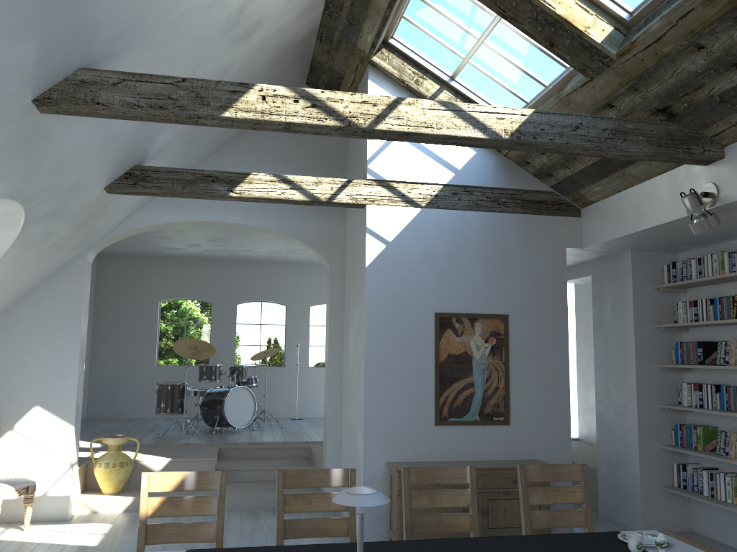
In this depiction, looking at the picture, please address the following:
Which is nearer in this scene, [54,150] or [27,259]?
[54,150]

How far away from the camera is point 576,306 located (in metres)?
9.62

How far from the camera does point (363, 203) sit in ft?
19.8

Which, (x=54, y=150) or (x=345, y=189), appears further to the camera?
(x=345, y=189)

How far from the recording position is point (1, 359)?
642 centimetres

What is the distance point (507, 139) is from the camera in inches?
166

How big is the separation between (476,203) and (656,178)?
65.0 inches

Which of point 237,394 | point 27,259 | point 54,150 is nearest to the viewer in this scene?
point 54,150

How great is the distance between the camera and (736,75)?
3.92m

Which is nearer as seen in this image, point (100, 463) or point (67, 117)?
point (67, 117)

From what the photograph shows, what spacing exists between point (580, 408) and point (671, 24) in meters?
6.66

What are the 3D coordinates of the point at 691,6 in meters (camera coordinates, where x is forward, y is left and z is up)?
(3.67, -1.86, 1.55)

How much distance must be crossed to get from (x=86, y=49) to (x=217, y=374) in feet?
21.6

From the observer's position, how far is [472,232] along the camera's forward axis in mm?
6201

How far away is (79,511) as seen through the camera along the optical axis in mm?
6628

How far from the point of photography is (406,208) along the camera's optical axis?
240 inches

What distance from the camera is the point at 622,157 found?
4541 millimetres

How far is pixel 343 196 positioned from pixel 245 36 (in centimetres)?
167

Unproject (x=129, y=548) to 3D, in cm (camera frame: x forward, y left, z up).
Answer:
(549, 205, -234)

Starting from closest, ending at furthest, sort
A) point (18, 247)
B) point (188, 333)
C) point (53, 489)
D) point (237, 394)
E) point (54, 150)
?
point (54, 150), point (18, 247), point (53, 489), point (237, 394), point (188, 333)

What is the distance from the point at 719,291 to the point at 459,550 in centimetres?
430

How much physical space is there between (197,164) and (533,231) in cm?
366

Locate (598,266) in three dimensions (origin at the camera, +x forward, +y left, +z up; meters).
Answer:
(7.10, -2.56, 0.11)
